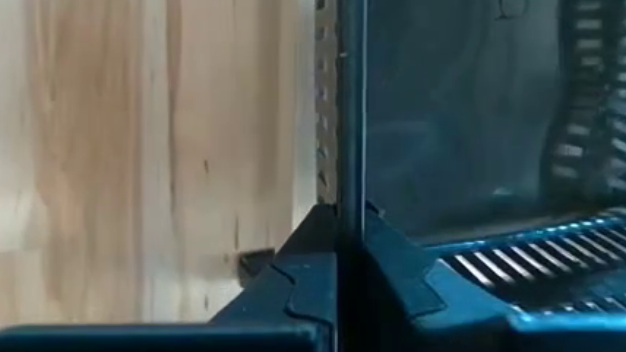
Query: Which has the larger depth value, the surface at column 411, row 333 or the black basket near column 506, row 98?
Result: The black basket near column 506, row 98
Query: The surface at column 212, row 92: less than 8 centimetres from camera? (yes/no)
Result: No
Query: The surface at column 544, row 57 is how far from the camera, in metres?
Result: Approximately 0.222 metres
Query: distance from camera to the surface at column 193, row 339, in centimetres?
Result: Approximately 3.5 centimetres
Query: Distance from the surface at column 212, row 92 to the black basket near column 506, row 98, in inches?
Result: Approximately 5.3 inches
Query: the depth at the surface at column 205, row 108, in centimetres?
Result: Approximately 17.6 centimetres
